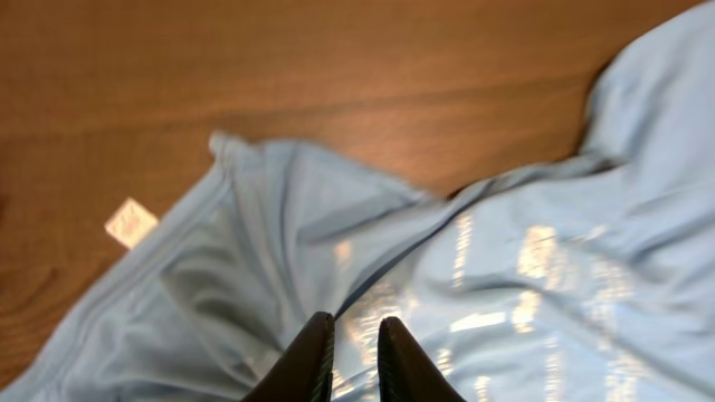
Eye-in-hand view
Question: Figure out the distance from the fingertips to the blue cloth seen at 542,275.
A: 43 cm B: 76 cm C: 14 cm D: 24 cm
Answer: D

